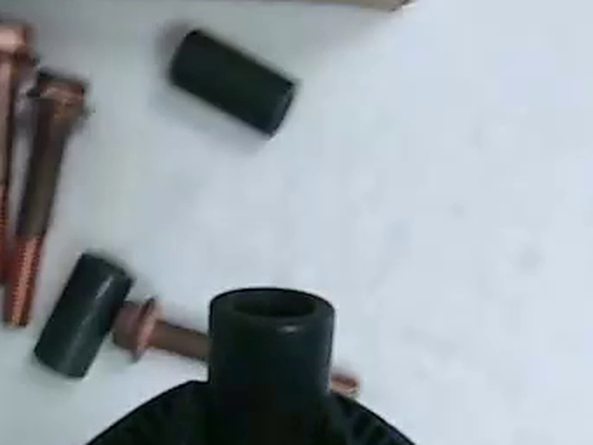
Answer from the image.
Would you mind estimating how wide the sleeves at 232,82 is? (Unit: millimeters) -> approx. 18 millimeters
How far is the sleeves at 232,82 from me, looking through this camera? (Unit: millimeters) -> approx. 217 millimeters
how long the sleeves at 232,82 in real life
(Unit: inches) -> approx. 1.4 inches
